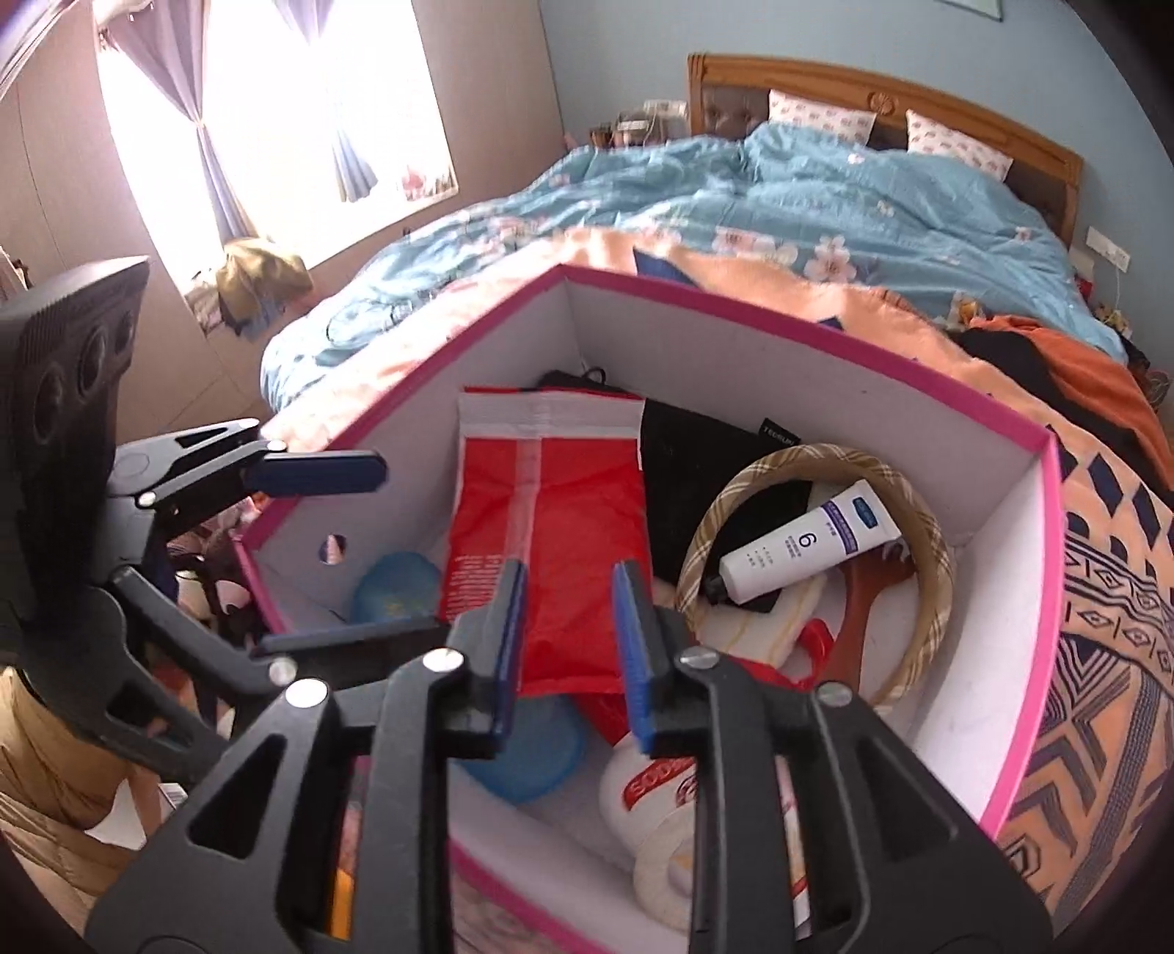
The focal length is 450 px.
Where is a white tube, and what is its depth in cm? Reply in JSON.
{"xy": [800, 550], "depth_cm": 18.5}
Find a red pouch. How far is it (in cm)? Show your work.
Pixel: (550, 528)
Edges: (448, 535), (649, 550)
Size in pixels = √((649 − 448)² + (550 − 535)²) = 202 px
Real size ≈ 9.6 cm
Distance from the camera = focal length × real size / size in pixels = 450 × 9.6 / 202 = 21.4 cm
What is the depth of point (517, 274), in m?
0.498
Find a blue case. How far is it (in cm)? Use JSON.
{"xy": [521, 763], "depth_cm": 16.0}
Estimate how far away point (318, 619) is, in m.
0.180
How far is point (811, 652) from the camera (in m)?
0.173
